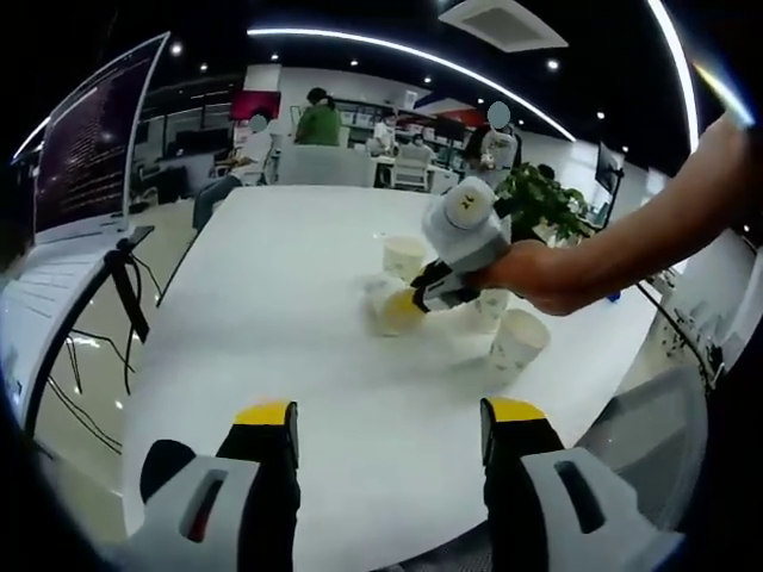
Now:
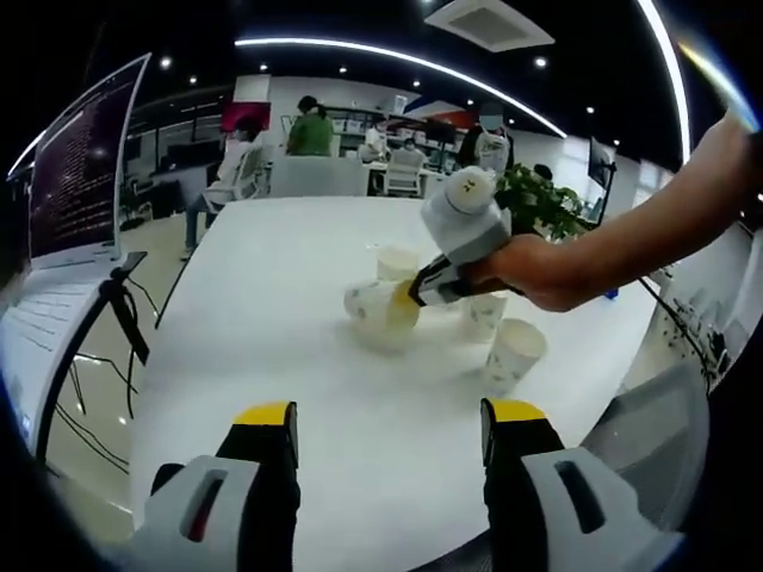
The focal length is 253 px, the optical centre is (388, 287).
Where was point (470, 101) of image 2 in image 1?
[480, 100]
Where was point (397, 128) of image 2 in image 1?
[406, 123]
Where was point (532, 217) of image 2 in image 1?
[537, 216]
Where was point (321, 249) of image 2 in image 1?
[327, 238]
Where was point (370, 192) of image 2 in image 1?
[377, 185]
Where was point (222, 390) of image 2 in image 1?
[223, 372]
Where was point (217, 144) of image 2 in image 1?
[225, 132]
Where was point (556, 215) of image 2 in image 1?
[561, 214]
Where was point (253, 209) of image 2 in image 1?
[260, 195]
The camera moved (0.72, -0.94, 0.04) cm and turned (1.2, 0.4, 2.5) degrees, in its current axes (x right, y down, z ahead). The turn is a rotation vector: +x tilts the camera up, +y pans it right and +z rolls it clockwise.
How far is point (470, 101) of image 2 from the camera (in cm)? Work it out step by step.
In image 1: (480, 100)
Lens distortion: too large to triangulate
Depth by eye ≈ 411.1 cm
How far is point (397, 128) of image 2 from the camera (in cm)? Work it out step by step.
In image 1: (406, 123)
Lens distortion: too large to triangulate
Depth by eye ≈ 391.6 cm
